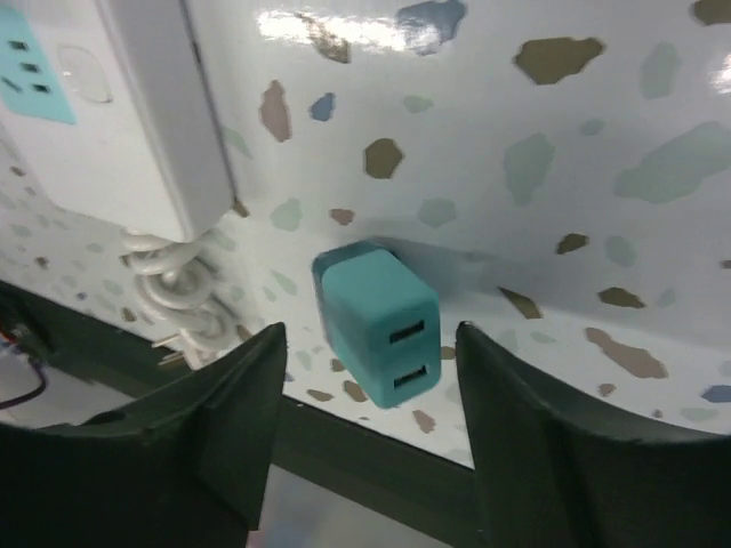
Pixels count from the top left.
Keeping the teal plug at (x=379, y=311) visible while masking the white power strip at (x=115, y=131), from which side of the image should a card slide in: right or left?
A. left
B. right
A
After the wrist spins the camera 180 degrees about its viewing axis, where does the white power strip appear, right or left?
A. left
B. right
B
